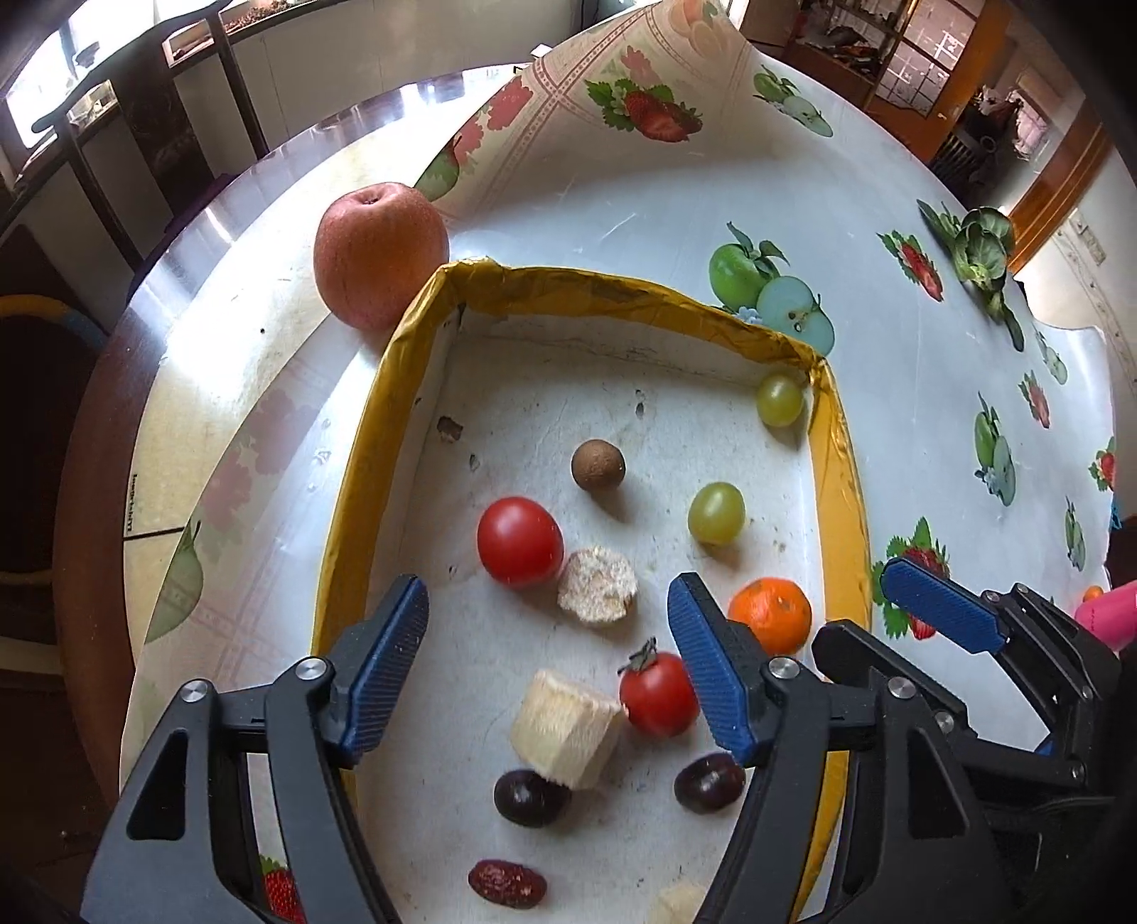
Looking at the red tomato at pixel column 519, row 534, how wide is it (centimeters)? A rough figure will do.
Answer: 3cm
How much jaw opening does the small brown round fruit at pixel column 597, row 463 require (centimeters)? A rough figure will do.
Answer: 2cm
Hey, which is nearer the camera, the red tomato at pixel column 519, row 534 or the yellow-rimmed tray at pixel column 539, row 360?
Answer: the red tomato
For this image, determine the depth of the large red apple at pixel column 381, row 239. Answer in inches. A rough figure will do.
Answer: 6in
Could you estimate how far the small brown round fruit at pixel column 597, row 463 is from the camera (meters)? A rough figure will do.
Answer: 0.17m
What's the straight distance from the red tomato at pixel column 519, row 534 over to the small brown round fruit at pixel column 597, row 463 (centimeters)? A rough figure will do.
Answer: 4cm
